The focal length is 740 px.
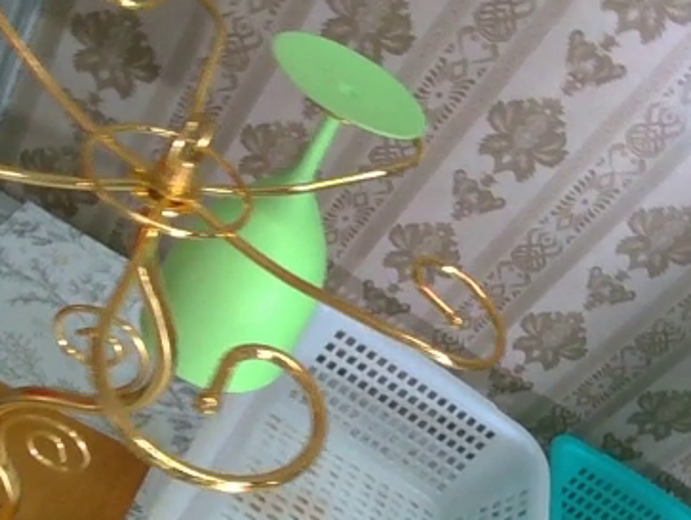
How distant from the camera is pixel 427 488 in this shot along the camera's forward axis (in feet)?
2.123

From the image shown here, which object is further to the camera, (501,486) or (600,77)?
(501,486)

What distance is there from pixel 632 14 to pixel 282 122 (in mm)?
268

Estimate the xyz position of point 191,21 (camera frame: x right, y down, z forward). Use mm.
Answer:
(-109, -170, 560)

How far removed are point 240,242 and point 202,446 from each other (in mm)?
232

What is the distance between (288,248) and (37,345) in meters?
0.293

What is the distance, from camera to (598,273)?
1.964 ft

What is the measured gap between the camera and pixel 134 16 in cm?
56.7

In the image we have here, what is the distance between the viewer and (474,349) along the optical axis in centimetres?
67.1

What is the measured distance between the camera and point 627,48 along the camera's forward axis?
0.498m

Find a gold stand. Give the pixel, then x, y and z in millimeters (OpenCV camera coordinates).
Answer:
(177, 185), at (-54, -24, 255)

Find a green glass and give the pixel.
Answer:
(254, 290)

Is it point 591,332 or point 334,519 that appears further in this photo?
point 591,332

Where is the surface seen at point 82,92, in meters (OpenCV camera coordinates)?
(-0.201, -0.129, 0.611)

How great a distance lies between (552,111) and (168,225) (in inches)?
14.46

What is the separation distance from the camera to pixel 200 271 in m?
0.365

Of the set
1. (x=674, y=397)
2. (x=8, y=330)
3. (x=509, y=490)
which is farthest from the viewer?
(x=674, y=397)

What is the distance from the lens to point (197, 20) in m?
0.559

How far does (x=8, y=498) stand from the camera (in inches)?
15.52
